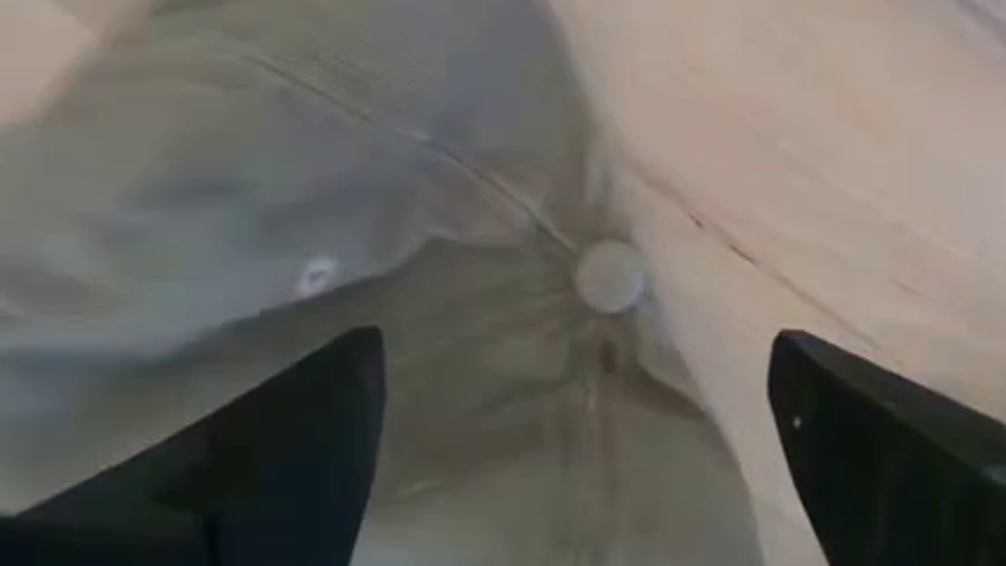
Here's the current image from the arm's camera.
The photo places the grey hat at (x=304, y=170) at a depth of 5.9 inches.
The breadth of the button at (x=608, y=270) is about 0.7 inches.
